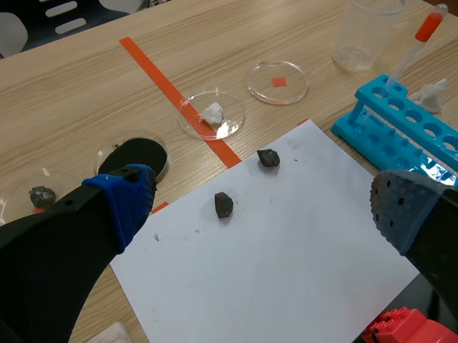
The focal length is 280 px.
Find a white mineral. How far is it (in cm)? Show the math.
Location: (212, 113)
Endpoints: (206, 108), (221, 122)
Apparent size = √((221 - 206)² + (122 - 108)²) = 21 px
Physical size ≈ 2.7 cm
Distance = focal length · physical size / apparent size = 280 · 2.7 / 21 = 36.0 cm
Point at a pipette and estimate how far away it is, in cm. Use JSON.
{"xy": [415, 46], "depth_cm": 26.4}
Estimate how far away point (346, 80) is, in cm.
43.0
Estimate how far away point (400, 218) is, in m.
0.09
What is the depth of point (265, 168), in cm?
34.1
